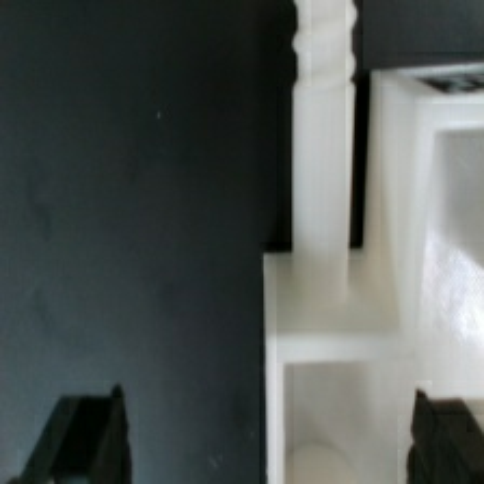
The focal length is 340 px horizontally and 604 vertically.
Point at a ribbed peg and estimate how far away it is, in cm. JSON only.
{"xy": [320, 109], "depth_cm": 8.0}
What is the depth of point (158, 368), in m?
0.119
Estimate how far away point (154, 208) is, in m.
0.107
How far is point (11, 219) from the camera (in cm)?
10.9
